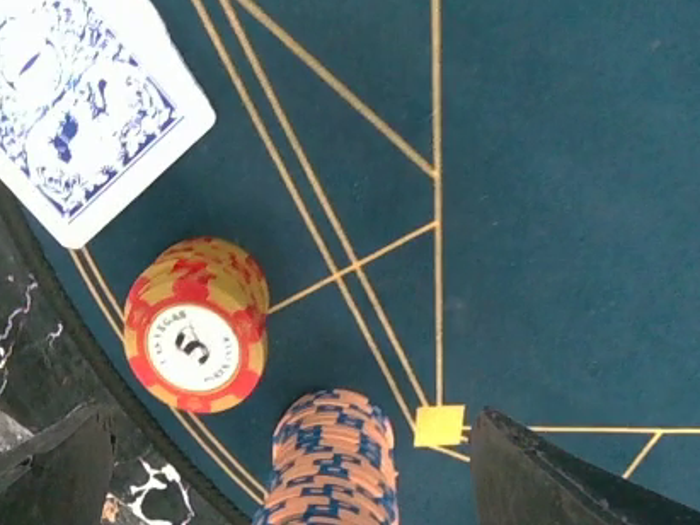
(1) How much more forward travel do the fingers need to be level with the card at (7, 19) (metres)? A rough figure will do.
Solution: 0.10 metres
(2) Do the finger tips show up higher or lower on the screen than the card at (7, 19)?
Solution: lower
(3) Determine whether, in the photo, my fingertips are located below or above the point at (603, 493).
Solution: above
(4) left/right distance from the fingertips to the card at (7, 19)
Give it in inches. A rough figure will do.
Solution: 3 inches to the left
